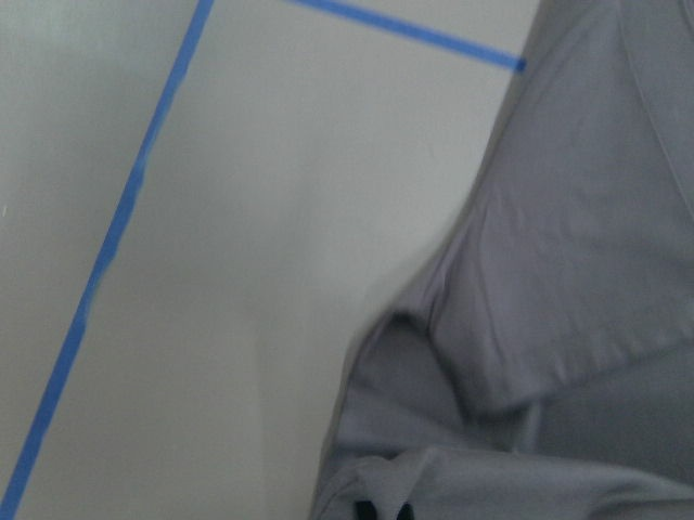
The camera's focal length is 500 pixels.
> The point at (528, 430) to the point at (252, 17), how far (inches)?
12.2
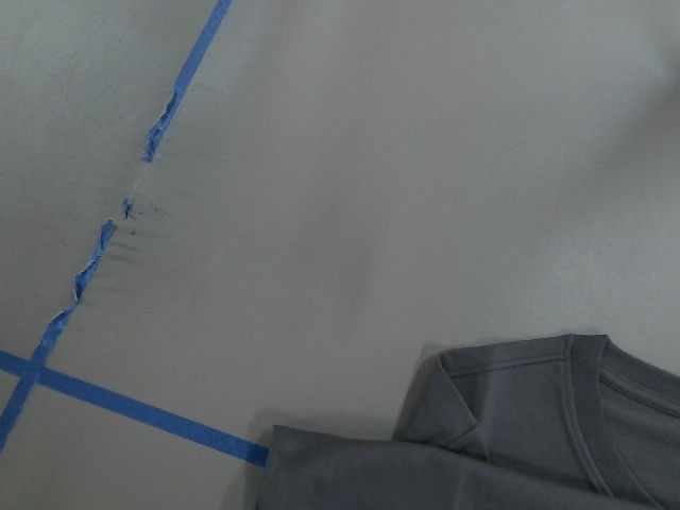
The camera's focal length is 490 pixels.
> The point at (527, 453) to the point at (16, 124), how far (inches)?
15.1
